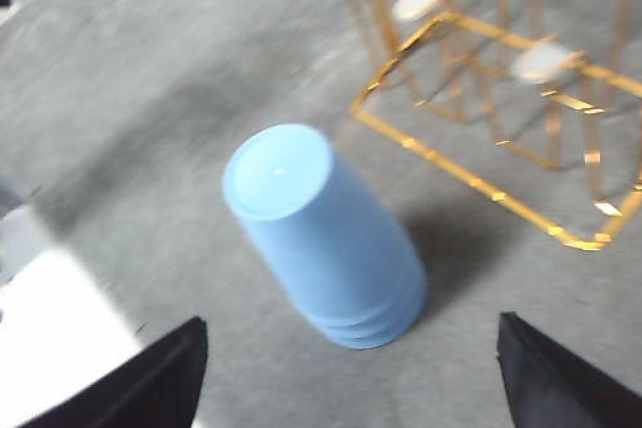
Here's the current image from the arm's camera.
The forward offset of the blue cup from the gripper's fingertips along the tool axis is 165 millimeters.
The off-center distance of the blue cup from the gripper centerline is 4 millimeters to the left.
